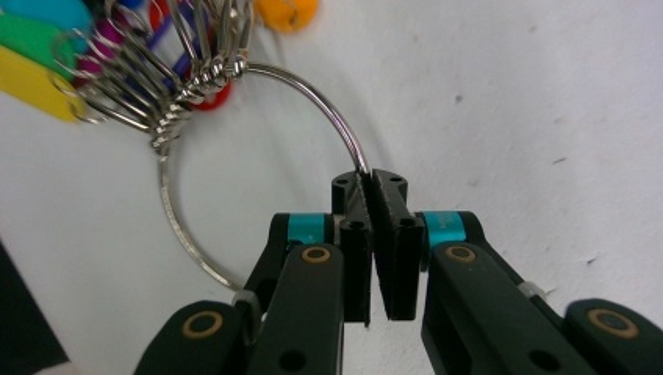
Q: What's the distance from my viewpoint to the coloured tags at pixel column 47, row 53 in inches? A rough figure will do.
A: 5 inches.
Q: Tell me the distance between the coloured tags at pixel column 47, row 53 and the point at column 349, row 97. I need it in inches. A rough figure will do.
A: 4 inches.
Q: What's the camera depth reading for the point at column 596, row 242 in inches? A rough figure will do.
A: 5 inches.
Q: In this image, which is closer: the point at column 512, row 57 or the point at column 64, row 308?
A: The point at column 512, row 57.
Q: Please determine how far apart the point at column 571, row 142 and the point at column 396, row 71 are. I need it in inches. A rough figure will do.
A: 3 inches.
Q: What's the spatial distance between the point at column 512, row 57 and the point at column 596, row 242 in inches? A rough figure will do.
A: 3 inches.
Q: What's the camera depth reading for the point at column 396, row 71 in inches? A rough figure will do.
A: 5 inches.
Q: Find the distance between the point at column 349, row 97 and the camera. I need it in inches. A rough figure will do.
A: 5 inches.
